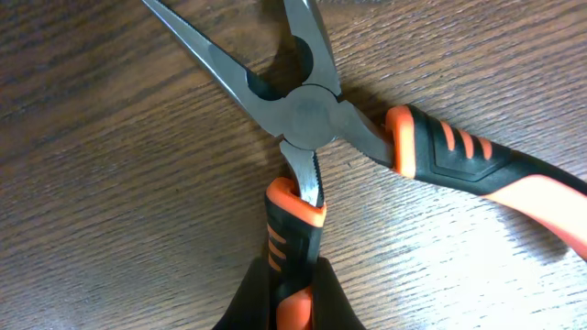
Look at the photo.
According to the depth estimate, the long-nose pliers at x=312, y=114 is 7.9 cm from the camera.
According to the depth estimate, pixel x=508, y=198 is 7.4 cm from the camera.
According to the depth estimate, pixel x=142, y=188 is 9.6 cm from the camera.
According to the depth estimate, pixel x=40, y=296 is 10.4 cm from the camera.
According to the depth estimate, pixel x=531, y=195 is 7.2 cm from the camera.
